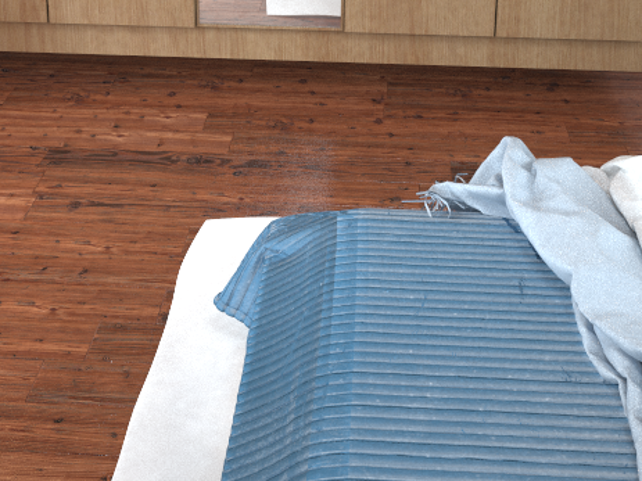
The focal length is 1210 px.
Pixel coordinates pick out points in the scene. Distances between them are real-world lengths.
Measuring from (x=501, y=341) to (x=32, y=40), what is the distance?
6.82ft

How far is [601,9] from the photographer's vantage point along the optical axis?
11.2 ft

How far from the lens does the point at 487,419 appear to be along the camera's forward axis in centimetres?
190

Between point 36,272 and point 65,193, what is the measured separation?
0.37 metres

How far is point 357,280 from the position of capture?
2.22 m

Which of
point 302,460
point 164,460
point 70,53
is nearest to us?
point 302,460

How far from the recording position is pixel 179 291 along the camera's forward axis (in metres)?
2.72

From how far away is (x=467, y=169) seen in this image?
3256 mm

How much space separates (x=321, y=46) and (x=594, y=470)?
201 centimetres

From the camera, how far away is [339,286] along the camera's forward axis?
2211 millimetres

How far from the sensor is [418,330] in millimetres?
2089

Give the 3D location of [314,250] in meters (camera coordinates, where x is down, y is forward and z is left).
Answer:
(0.02, 2.36, 0.01)

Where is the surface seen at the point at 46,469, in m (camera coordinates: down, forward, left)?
(0.39, 2.26, 0.48)

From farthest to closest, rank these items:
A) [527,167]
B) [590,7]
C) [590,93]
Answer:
[590,93] → [590,7] → [527,167]

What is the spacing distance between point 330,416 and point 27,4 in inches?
81.3

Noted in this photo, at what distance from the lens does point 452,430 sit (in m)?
1.88

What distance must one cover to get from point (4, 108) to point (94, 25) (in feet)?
1.17

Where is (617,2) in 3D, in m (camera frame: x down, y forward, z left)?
(-0.67, 3.41, -0.85)

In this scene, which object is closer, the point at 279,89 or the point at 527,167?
the point at 527,167

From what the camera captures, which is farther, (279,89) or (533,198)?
(279,89)

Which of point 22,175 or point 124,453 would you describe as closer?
point 124,453

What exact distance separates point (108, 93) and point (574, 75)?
146 cm

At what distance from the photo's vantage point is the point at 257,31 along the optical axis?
3556 mm
